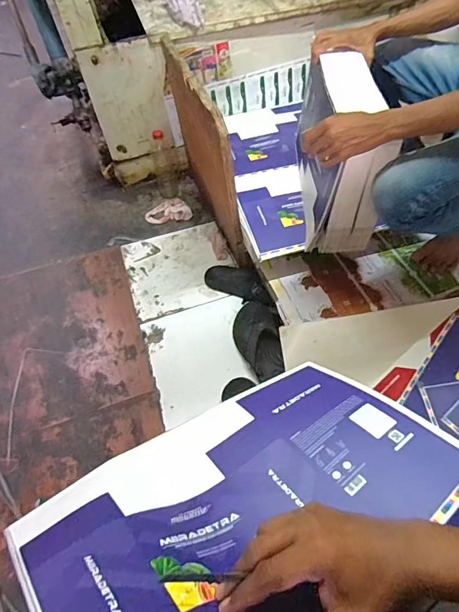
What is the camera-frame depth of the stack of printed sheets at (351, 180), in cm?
93.1
